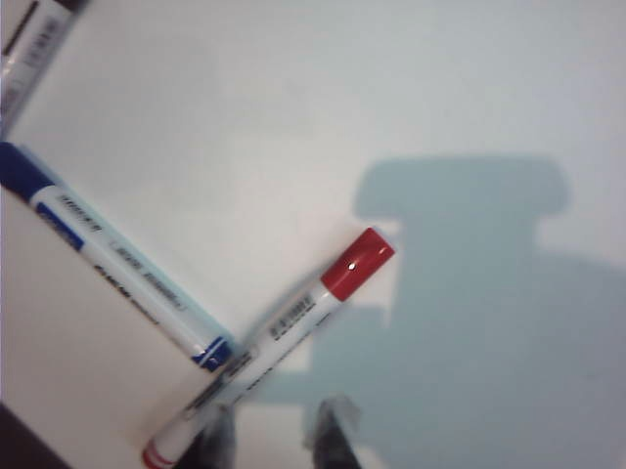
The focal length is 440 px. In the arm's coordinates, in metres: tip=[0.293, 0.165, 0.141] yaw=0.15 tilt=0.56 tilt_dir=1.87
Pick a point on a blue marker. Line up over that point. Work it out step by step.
Blue marker: pixel (153, 293)
Going straight down, the gripper lands at: (320, 322)
Offset right in the picture ≈ -0.074 m
Offset up in the picture ≈ 0.010 m
Picture right, in the arm's axes = (cos(yaw), sin(yaw)) = (cos(0.15), sin(0.15)) = (0.989, 0.149)
Picture up, in the arm's axes = (-sin(yaw), cos(yaw)) = (-0.149, 0.989)
Move = offset right * picture right + offset up * picture up = -0.074 * (0.989, 0.149) + 0.010 * (-0.149, 0.989) = (-0.075, -0.001) m
New position = tip + move = (0.293, 0.165) + (-0.075, -0.001) = (0.218, 0.164) m
Length of the move = sqrt((-0.075)^2 + (-0.001)^2) = 0.075 m
Already lined up (within 0.02 m)? 0.075 >= 0.02, so no
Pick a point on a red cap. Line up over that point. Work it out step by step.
Red cap: pixel (370, 251)
Going straight down, the gripper lands at: (320, 322)
Offset right in the picture ≈ 0.021 m
Offset up in the picture ≈ 0.030 m
Picture right, in the arm's axes = (cos(yaw), sin(yaw)) = (cos(0.15), sin(0.15)) = (0.989, 0.149)
Picture up, in the arm's axes = (-sin(yaw), cos(yaw)) = (-0.149, 0.989)
Move = offset right * picture right + offset up * picture up = 0.021 * (0.989, 0.149) + 0.030 * (-0.149, 0.989) = (0.016, 0.033) m
New position = tip + move = (0.293, 0.165) + (0.016, 0.033) = (0.309, 0.198) m
Length of the move = sqrt(0.016^2 + 0.033^2) = 0.037 m
Already lined up (within 0.02 m)? 0.037 >= 0.02, so no
